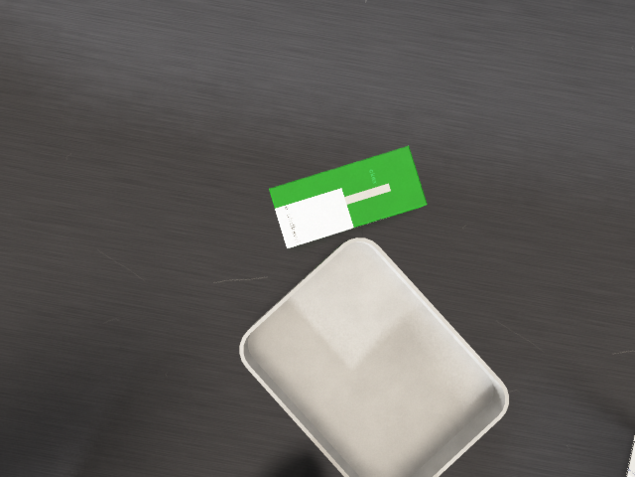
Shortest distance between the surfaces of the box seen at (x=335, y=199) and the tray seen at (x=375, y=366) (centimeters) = 0.7
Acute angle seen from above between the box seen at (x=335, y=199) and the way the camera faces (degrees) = 71
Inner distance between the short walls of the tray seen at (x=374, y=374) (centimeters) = 15.0
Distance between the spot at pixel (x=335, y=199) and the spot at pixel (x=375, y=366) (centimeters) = 12.1
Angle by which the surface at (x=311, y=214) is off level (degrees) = 0
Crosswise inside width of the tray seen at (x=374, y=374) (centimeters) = 11.4
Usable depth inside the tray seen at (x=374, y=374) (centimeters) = 1.9
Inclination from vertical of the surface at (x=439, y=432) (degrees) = 90
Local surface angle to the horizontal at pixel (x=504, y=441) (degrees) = 0
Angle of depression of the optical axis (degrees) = 89
